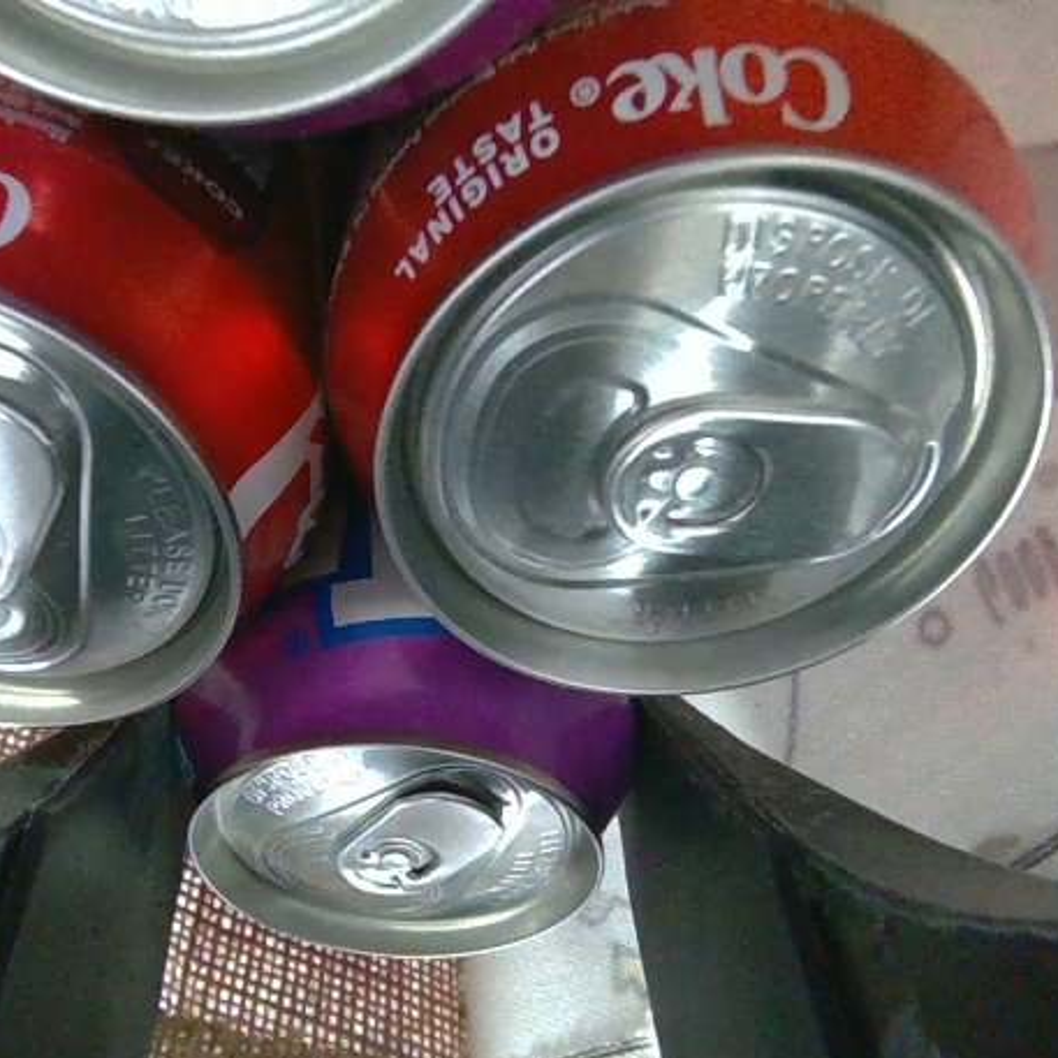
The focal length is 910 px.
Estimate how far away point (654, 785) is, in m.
0.12
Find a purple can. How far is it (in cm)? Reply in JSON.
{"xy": [413, 797], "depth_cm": 10.5}
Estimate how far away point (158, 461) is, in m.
0.08
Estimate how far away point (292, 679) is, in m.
0.10
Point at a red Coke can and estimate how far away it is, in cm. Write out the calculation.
Location: (691, 341)
Edge pixels: (329, 347), (1047, 347)
Span in pixels = 1047 - 329 = 718 px
True span ≈ 5.6 cm
Distance from the camera = focal length * true span / span in pixels = 910 * 5.6 / 718 = 7.1 cm
